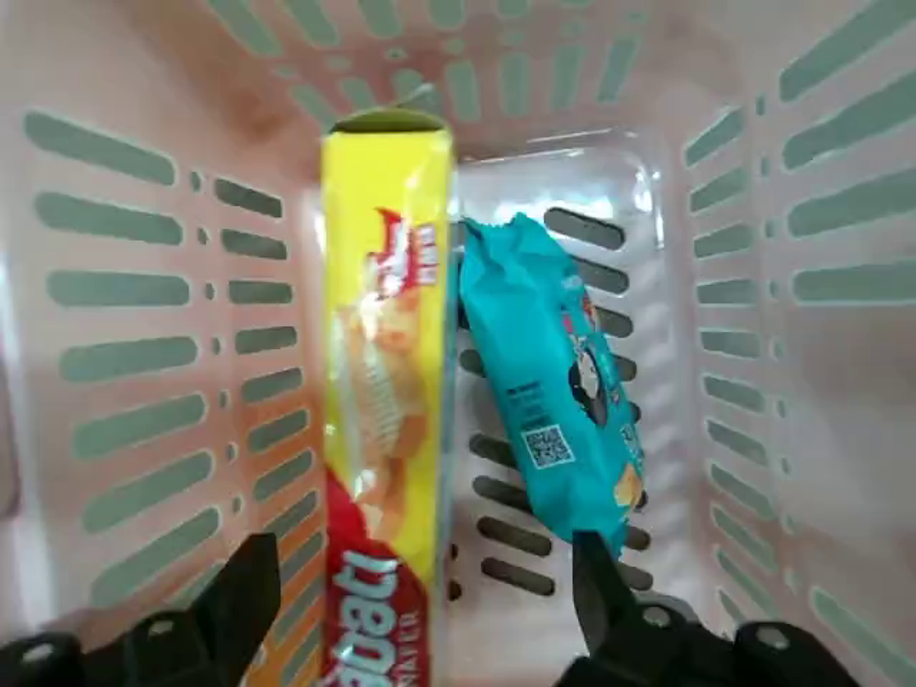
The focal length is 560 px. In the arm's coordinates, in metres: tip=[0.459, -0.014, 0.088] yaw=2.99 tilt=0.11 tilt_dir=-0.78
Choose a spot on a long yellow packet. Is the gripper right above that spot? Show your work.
Long yellow packet: pixel (379, 415)
Where the gripper would land: (429, 540)
Offset right in the picture ≈ -0.011 m
Offset up in the picture ≈ 0.038 m
Picture right, in the arm's axes = (cos(yaw), sin(yaw)) = (cos(2.99), sin(2.99)) = (-0.989, 0.151)
Picture up, in the arm's axes = (-sin(yaw), cos(yaw)) = (-0.151, -0.989)
Move = offset right × picture right + offset up × picture up = -0.011 × (-0.989, 0.151) + 0.038 × (-0.151, -0.989) = (0.005, -0.039) m
New position = tip + move = (0.459, -0.014) + (0.005, -0.039) = (0.464, -0.053) m
Distance to move = √(0.005² + (-0.039)²) = 0.039 m
Lined up (within 0.02 m)? 0.039 ≥ 0.02, so no
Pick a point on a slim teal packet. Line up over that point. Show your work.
Slim teal packet: pixel (551, 372)
Where the gripper would land: (429, 540)
Offset right in the picture ≈ 0.036 m
Offset up in the picture ≈ 0.044 m
Picture right, in the arm's axes = (cos(yaw), sin(yaw)) = (cos(2.99), sin(2.99)) = (-0.989, 0.151)
Picture up, in the arm's axes = (-sin(yaw), cos(yaw)) = (-0.151, -0.989)
Move = offset right × picture right + offset up × picture up = 0.036 × (-0.989, 0.151) + 0.044 × (-0.151, -0.989) = (-0.042, -0.038) m
New position = tip + move = (0.459, -0.014) + (-0.042, -0.038) = (0.417, -0.052) m
Distance to move = √((-0.042)² + (-0.038)²) = 0.057 m
Lined up before moving (within 0.02 m)? 0.057 ≥ 0.02, so no
